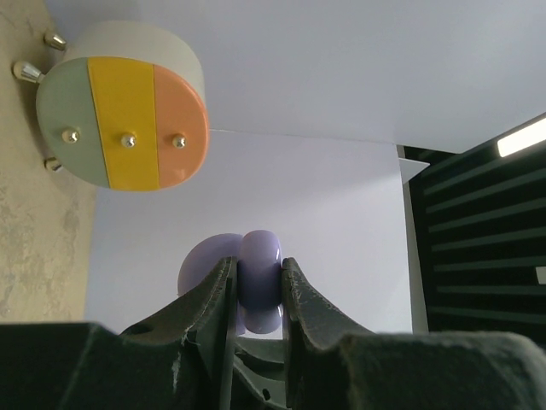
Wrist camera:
[request] I need to know: is pixel (x=502, y=149) nearer the camera than pixel (x=465, y=132) is?
[reply] Nope
[request] How do pixel (x=386, y=49) and pixel (x=323, y=243) compare, which is closer to the camera? Reply in plain English.
[reply] It looks like pixel (x=386, y=49) is nearer.
[request] how far apart pixel (x=465, y=132) and pixel (x=505, y=22)
No need to be exact. Reply in plain English.
[reply] Roughly 49 centimetres in a straight line.
[request] Distance of pixel (x=316, y=192) from the lens? No need to be exact. Reply in plain English.
[reply] Approximately 104 centimetres.
[request] Estimate how far from the lens pixel (x=505, y=22) is. No need to be exact. Reply in plain English.
[reply] That's 64 centimetres.
[request] What distance separates pixel (x=203, y=167) from the camera? No need to be exact. Reply in plain English.
[reply] Maybe 94 centimetres.
[request] Let me check the distance from pixel (x=386, y=49) to pixel (x=502, y=149). No need to be exact. Reply in plain English.
[reply] Around 172 centimetres.
[request] Distance between pixel (x=203, y=167) and pixel (x=323, y=243) please
No need to be exact. Reply in plain English.
[reply] I get 42 centimetres.
